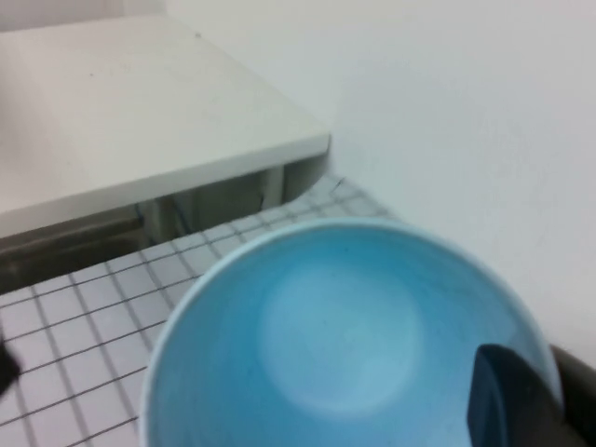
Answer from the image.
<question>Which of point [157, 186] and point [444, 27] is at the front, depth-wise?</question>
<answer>Point [444, 27].</answer>
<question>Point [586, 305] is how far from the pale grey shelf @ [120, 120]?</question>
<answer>59.3 cm.</answer>
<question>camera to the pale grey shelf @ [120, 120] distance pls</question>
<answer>75.6 cm.</answer>
